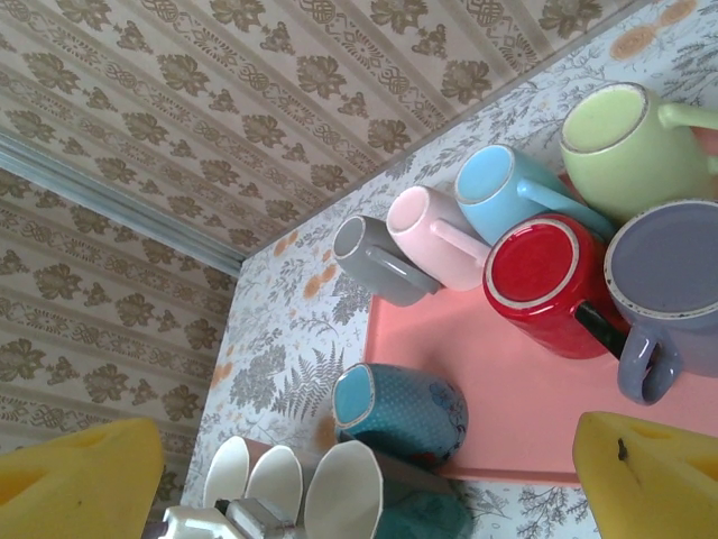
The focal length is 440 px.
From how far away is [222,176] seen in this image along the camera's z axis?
78.5 cm

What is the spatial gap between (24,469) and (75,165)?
2.901 ft

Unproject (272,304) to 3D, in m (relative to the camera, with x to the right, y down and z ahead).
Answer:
(-0.156, 0.062, 0.757)

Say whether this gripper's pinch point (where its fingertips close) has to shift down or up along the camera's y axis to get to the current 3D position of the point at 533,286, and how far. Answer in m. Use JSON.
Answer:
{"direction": "up", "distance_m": 0.024}

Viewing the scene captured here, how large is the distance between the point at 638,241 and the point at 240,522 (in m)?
0.279

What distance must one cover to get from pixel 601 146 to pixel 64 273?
2.735 feet

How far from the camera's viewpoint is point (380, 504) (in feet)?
0.951

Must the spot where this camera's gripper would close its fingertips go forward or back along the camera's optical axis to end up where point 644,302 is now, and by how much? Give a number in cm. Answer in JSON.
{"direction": "forward", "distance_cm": 14.7}

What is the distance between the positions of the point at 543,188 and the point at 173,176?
2.231 feet

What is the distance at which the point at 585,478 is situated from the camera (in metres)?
0.090

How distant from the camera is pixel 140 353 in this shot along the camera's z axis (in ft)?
2.651

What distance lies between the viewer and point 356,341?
550 millimetres

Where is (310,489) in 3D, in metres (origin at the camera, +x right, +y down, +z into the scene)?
(-0.041, 0.171, 0.339)

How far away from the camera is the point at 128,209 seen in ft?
2.804

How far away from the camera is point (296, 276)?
2.413 feet

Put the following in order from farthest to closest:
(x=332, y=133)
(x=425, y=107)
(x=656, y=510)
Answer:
(x=332, y=133) → (x=425, y=107) → (x=656, y=510)

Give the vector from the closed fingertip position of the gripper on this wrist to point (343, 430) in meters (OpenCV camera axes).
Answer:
(-0.016, 0.093, 0.255)

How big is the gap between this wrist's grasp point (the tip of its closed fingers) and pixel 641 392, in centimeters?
23.6

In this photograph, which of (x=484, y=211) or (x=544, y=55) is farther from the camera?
(x=544, y=55)

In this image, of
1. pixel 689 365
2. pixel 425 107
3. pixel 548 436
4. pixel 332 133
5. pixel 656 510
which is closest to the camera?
pixel 656 510

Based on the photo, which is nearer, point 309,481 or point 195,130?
point 309,481

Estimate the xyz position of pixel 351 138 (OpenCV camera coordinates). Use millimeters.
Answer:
(-16, -203, 683)

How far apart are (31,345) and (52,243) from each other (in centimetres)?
18.1

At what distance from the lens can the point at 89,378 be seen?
0.737 m

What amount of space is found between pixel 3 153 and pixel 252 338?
1.718 feet

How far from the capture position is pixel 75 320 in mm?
750

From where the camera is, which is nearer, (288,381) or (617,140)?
(617,140)
